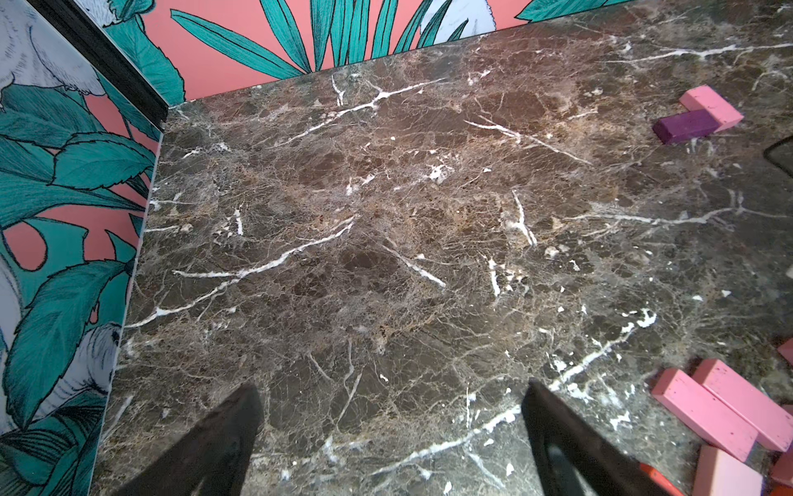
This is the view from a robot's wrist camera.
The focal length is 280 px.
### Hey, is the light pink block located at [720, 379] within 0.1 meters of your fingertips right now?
no

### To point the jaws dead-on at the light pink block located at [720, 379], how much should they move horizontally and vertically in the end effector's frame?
right: 0.280 meters, down: 0.117 meters

